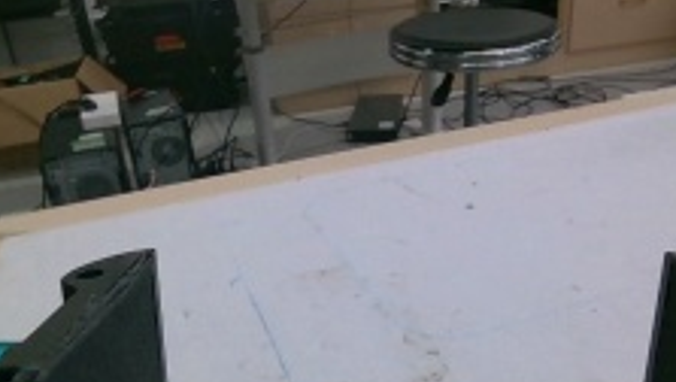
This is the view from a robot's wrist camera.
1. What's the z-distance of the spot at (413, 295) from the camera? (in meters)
0.317m.
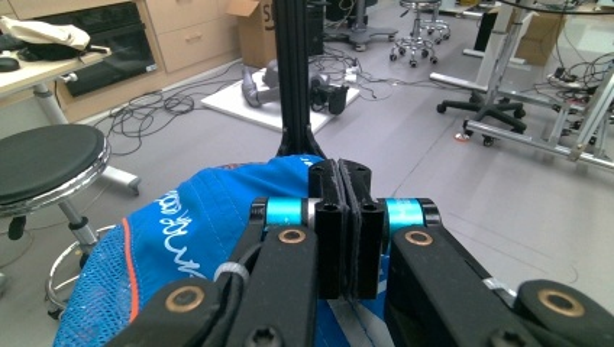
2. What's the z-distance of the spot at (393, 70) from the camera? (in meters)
2.560m.
